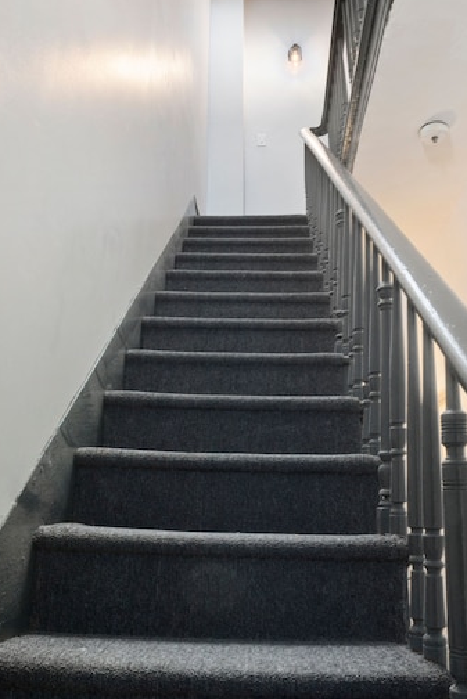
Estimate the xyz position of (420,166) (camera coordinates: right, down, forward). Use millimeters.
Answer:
(1002, -978, 3500)

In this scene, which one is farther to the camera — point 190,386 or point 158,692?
point 190,386

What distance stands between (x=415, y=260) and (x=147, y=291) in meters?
1.47

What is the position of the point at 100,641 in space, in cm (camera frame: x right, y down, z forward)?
(-26, 57, 129)

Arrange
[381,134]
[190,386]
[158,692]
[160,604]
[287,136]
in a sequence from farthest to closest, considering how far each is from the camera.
[287,136]
[381,134]
[190,386]
[160,604]
[158,692]

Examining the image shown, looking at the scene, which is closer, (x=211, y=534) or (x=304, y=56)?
(x=211, y=534)

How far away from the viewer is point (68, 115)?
5.43ft

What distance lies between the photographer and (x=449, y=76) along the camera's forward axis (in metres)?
2.84

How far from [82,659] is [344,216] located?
184cm

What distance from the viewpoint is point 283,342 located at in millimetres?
2412

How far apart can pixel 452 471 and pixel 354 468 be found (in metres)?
0.59

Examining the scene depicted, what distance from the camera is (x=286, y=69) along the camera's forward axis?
19.3ft

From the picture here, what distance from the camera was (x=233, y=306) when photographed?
2.73m

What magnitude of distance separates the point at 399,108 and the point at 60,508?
243 cm

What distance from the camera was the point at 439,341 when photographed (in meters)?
1.04

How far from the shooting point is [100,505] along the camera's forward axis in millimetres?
1637

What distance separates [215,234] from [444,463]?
3.03m

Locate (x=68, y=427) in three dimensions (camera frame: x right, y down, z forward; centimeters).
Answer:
(-40, 19, 164)

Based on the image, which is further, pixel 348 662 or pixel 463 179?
pixel 463 179

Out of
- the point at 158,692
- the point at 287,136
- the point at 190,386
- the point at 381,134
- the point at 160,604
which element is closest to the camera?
the point at 158,692

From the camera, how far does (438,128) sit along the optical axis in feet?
10.3

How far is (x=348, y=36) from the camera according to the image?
3.43 metres

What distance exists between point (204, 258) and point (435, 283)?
2280 mm
